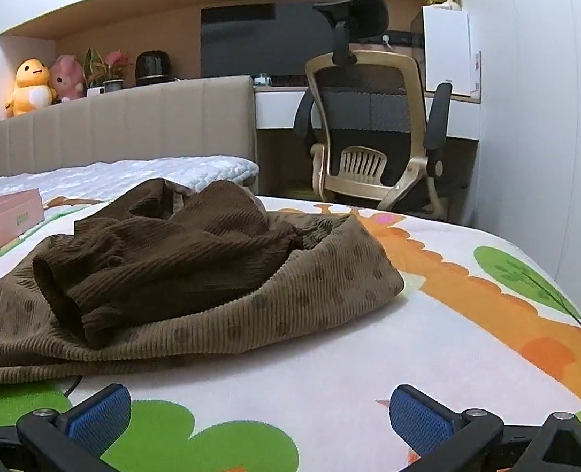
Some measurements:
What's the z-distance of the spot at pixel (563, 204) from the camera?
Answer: 33.1 in.
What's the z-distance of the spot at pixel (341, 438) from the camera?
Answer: 7.1 in.
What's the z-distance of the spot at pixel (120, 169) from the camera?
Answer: 53.6 in.
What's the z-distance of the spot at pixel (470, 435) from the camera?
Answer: 3.0 in.
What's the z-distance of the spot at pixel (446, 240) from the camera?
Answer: 18.8 in.
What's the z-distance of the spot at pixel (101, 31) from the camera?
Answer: 78.1 in.
